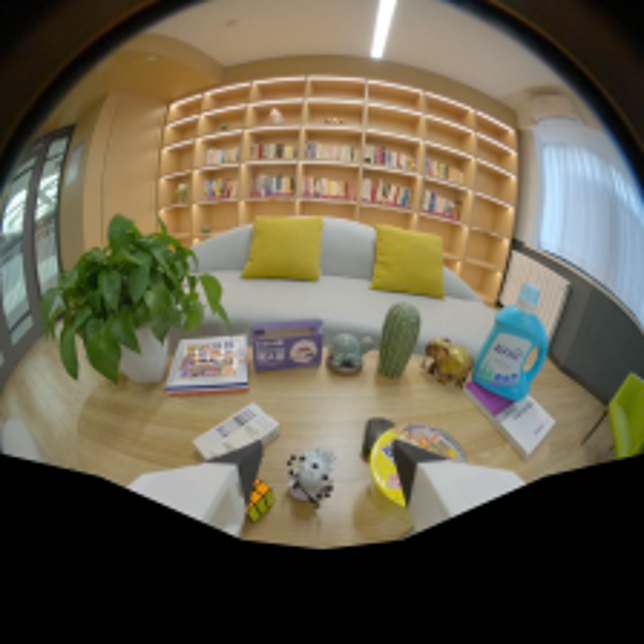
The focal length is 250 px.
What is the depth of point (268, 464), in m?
0.358
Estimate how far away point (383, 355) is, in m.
0.547
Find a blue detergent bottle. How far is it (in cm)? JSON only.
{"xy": [510, 352], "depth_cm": 43.8}
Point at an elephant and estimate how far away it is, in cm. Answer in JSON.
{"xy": [346, 349], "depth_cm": 55.9}
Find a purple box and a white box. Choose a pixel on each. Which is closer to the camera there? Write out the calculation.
Purple box: at (288, 346), depth: about 55.1 cm
White box: at (237, 429), depth: about 38.1 cm
Depths: 38.1 < 55.1
Closer to the camera: white box
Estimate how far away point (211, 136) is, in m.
1.846
